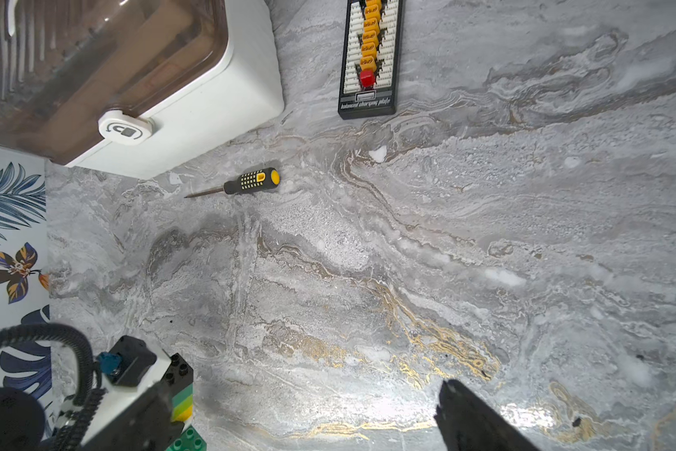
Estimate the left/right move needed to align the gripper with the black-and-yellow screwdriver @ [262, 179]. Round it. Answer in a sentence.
It's 3 inches left.

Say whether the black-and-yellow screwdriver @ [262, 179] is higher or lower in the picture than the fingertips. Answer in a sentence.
The black-and-yellow screwdriver @ [262, 179] is higher in the picture.

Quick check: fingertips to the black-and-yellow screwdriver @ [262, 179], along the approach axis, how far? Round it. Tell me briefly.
12 inches forward.

